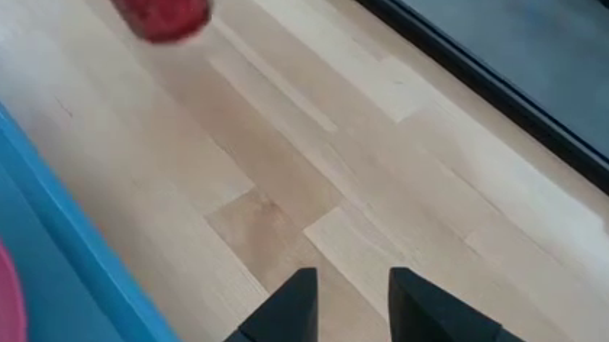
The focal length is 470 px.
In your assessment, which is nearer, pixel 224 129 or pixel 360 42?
pixel 224 129

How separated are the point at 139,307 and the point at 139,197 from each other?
0.096m

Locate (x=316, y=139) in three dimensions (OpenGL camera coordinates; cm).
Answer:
(1.1, 2.6, -40.2)

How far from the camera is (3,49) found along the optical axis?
0.396 meters

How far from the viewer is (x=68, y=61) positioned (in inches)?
15.81

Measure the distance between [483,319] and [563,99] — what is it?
245.0 centimetres

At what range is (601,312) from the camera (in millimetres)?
352

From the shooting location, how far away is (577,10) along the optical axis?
8.969 ft

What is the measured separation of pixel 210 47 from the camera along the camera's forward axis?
0.444 metres

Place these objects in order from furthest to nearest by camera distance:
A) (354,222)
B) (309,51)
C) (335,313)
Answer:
1. (309,51)
2. (354,222)
3. (335,313)

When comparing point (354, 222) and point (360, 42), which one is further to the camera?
point (360, 42)

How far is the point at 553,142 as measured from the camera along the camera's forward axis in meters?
0.451

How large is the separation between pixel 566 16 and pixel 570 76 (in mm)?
548

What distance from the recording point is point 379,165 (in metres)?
0.398

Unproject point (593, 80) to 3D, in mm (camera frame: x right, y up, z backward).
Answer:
(1439, 449, -2340)

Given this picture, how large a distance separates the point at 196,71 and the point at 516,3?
2.709m

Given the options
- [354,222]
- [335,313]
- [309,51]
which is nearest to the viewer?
[335,313]

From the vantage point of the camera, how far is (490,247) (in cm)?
37.0

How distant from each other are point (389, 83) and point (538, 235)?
0.195 meters

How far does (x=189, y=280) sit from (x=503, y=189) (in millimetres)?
278

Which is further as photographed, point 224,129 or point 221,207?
point 224,129

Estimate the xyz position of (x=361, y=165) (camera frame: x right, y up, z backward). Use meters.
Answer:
(0.048, 0.004, -0.394)

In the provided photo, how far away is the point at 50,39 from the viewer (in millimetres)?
413
